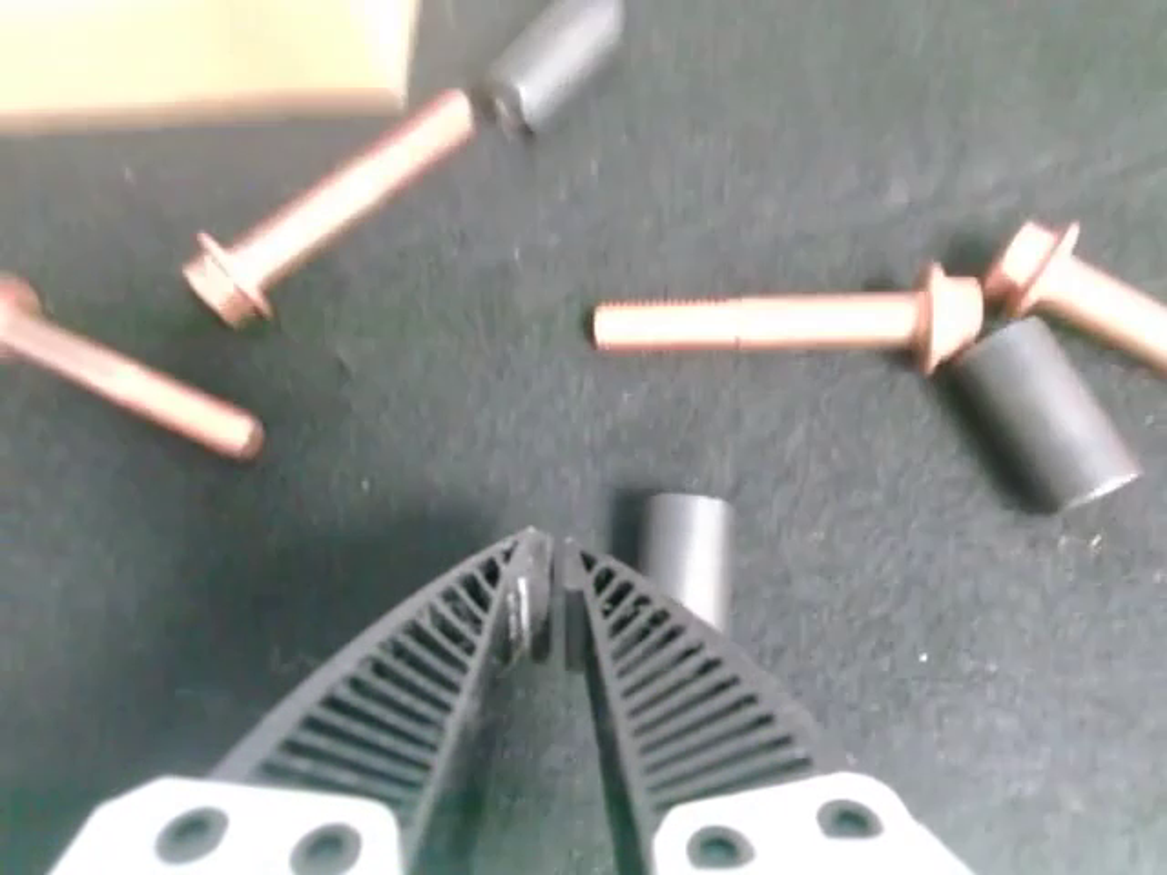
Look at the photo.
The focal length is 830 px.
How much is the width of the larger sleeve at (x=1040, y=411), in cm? About 2.2 cm.
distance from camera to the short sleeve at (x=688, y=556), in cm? Around 15.1 cm.
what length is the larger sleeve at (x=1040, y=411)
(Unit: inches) 1.4 in, roughly.
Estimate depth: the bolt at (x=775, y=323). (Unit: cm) I'd say 17.4 cm.
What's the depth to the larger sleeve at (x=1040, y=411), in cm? The depth is 15.7 cm.
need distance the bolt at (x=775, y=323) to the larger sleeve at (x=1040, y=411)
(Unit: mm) I get 52 mm.
